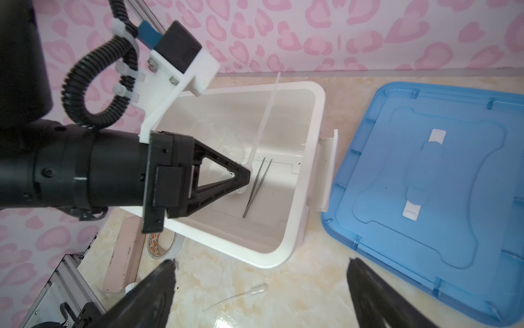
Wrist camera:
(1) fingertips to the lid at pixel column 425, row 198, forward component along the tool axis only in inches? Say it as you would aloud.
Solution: seven inches
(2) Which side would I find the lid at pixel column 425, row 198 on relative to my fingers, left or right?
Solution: right
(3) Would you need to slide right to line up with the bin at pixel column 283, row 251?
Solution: yes
